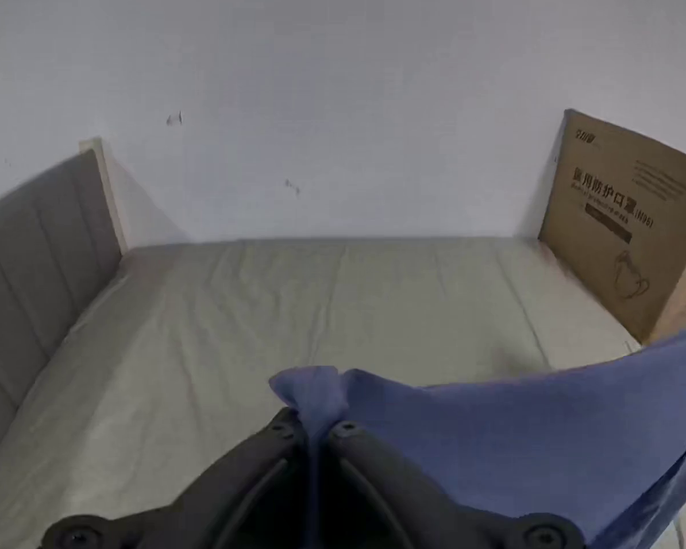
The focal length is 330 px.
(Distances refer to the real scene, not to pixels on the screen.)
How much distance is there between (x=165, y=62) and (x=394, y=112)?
656 millimetres

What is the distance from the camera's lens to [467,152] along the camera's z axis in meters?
0.935

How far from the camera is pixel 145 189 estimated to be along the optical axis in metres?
0.860

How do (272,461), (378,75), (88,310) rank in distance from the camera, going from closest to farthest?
(272,461)
(88,310)
(378,75)

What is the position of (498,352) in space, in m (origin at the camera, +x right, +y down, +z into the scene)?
(0.326, 0.160, 0.624)

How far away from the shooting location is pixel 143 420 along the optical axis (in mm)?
443

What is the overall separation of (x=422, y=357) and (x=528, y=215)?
0.806 meters

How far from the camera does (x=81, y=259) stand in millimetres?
668

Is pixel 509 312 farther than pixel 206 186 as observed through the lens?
No

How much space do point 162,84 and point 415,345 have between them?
921 mm

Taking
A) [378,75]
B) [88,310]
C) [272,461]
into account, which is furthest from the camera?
[378,75]

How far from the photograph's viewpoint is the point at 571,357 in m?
0.608

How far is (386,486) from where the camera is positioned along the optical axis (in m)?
0.066

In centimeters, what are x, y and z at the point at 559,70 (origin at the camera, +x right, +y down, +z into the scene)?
(73.2, -66.2, 79.1)

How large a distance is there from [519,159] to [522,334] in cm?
62.2

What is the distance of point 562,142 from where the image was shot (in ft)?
3.069

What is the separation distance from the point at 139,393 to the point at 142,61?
84.5 cm

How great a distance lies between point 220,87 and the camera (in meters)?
0.743

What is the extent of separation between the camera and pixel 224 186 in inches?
35.45

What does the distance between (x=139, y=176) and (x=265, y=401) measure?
2.553ft

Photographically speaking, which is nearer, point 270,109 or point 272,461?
point 272,461

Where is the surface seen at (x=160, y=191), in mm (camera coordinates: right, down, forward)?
(-554, -257, 873)
